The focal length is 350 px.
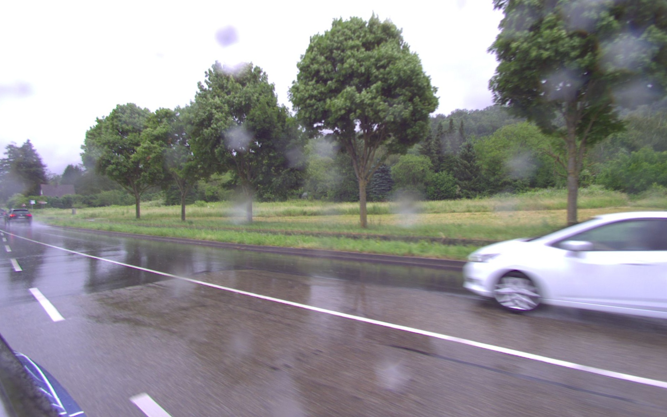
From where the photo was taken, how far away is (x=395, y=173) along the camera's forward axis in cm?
6749

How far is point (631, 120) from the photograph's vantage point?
43.5ft

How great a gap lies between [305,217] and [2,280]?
27121 mm

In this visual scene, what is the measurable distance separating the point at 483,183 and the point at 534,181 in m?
11.3

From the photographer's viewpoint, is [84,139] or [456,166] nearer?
[84,139]

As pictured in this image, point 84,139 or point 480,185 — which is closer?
point 84,139

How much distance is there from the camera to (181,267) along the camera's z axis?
30706 mm

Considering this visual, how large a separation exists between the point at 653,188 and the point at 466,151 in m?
26.0

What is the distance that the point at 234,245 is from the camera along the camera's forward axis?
14961 millimetres

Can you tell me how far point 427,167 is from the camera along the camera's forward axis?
66.1 m

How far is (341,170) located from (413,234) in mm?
60926

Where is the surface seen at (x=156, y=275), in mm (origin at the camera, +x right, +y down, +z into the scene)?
(-17714, 6517, 35377)

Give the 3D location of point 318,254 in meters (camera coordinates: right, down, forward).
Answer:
(-0.54, 1.56, 12.27)

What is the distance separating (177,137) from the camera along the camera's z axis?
31.2 meters

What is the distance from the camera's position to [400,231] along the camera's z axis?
1796 cm

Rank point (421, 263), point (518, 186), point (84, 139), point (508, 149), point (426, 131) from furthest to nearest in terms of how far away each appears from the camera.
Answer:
point (508, 149) → point (518, 186) → point (84, 139) → point (426, 131) → point (421, 263)

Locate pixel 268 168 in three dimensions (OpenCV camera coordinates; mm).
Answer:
(-4353, -2617, 23606)

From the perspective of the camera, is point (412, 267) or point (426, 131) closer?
point (412, 267)

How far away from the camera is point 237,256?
15309mm

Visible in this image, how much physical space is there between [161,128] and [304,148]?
1298 cm

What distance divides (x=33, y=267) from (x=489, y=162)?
214ft

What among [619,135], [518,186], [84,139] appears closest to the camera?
[619,135]

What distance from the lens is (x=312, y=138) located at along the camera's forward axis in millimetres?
20482
